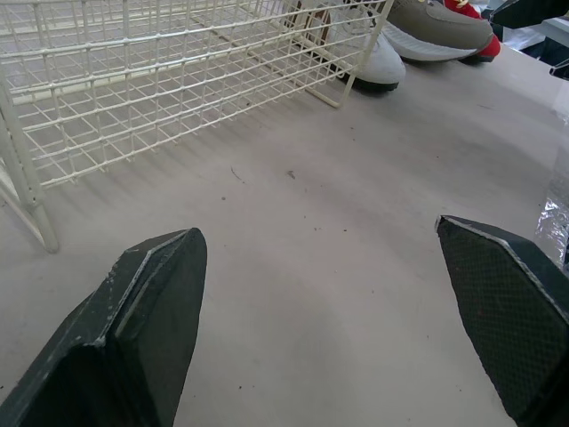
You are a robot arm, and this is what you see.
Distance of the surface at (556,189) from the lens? 11.7 in
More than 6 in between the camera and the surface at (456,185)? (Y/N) Y
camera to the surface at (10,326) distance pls 4.9 in
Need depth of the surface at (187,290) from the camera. 3.1 in
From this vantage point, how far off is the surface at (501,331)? 2.8 in
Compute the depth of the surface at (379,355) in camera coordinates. 6.0 in
